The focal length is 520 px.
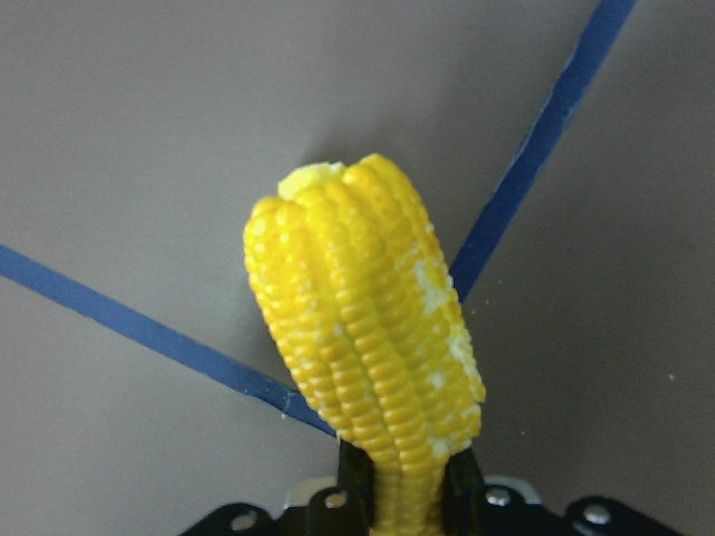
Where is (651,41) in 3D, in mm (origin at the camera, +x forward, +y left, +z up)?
(160, -90, 71)

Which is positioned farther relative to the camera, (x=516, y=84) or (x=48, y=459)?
(x=48, y=459)

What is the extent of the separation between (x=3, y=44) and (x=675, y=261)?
8.96 inches

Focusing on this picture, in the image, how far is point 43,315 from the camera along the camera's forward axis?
0.178 meters

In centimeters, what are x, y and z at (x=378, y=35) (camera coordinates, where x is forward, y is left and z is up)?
(16.0, -0.5, 7.3)

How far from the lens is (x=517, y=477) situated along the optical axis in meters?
0.187

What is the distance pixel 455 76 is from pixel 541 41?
0.028 meters

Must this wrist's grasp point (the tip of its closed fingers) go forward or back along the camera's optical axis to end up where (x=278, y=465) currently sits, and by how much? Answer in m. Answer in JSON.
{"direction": "forward", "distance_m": 0.027}

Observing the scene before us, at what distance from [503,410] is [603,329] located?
0.044m

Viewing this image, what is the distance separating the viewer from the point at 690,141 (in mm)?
165

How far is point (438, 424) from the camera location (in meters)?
0.129

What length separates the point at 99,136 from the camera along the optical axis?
6.57 inches

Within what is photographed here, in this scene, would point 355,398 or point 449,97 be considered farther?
point 449,97

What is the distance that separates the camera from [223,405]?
0.183 metres

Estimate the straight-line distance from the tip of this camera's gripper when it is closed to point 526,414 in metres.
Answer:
0.052

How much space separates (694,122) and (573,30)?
49mm

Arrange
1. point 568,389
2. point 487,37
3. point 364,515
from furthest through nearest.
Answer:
point 568,389 → point 487,37 → point 364,515

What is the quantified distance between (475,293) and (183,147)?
107mm

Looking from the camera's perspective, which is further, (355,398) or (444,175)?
(444,175)

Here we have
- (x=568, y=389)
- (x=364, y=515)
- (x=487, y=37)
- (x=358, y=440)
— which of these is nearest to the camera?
(x=364, y=515)

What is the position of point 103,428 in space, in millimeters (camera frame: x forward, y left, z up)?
(185, 92, -57)

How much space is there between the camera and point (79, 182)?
0.556 ft

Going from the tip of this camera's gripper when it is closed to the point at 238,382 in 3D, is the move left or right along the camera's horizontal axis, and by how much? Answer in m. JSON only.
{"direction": "left", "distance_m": 0.055}

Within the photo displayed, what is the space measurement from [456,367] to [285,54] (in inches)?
4.26

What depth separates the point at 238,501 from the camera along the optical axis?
0.624 feet

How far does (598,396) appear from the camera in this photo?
0.594ft

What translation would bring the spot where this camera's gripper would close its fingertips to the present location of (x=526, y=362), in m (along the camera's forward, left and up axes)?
(0.019, -0.045, 0.026)
